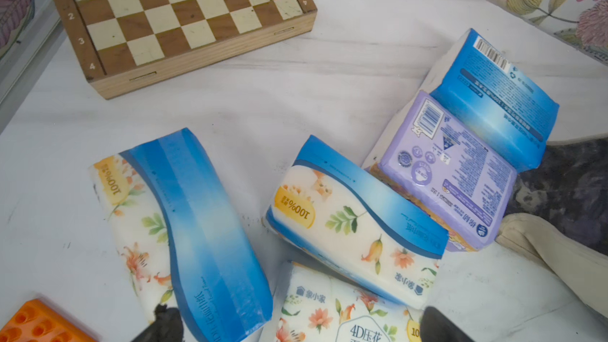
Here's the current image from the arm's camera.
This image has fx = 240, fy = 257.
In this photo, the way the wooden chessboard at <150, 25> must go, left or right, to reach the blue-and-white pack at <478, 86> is right.
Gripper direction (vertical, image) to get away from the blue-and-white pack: down.
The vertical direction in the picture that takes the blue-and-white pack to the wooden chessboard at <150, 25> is up.
